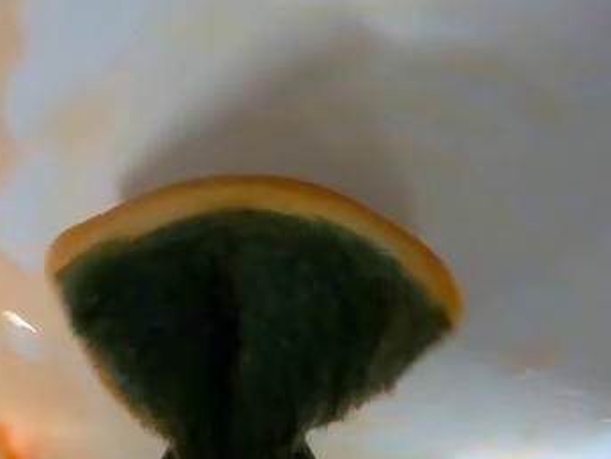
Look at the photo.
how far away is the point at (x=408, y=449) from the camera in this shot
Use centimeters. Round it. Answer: 10 centimeters
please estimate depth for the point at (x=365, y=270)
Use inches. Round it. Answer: 4 inches
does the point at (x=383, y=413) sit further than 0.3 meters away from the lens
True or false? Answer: false
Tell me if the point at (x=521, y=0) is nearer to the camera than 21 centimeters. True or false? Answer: true
